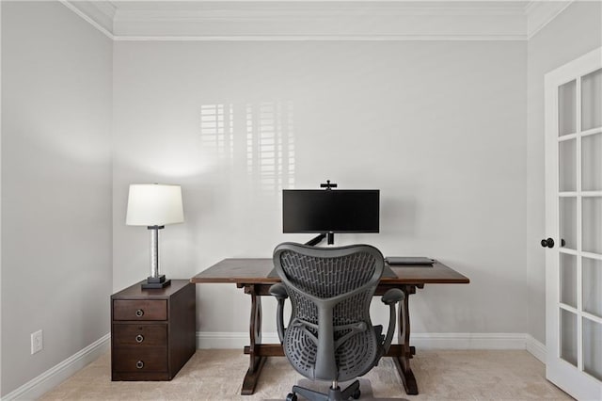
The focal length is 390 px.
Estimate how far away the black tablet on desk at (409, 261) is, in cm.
286.7
